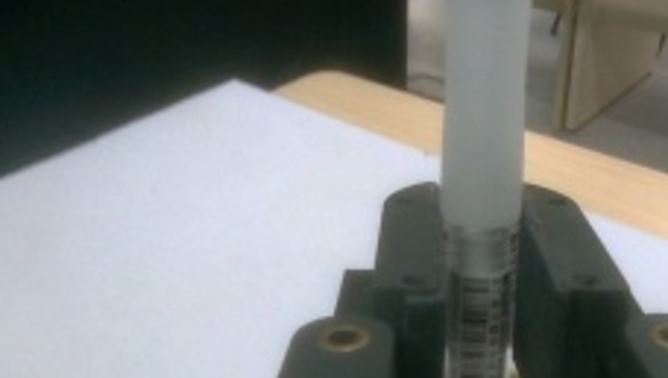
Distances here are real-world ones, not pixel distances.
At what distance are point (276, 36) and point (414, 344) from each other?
1.05 metres

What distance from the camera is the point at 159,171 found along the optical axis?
41.9cm

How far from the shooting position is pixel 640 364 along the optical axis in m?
0.06

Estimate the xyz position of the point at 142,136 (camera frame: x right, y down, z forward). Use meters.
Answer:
(-0.131, -0.037, 0.464)

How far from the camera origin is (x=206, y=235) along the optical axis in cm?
35.5

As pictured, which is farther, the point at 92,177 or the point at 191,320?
the point at 92,177

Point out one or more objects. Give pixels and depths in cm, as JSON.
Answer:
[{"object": "pen", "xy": [481, 106], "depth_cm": 8.4}]

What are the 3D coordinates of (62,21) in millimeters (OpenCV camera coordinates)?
(-318, -198, 804)

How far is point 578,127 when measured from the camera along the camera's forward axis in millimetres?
1766

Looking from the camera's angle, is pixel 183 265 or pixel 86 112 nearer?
pixel 183 265

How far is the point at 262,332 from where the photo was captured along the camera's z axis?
29.0cm

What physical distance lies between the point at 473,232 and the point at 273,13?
1024 millimetres

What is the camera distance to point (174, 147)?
0.45 meters

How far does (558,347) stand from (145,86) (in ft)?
2.95

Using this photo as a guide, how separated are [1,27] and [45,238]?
0.49m

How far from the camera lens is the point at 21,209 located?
0.40 m

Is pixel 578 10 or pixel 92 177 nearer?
pixel 92 177

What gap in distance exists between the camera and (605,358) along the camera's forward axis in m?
0.07
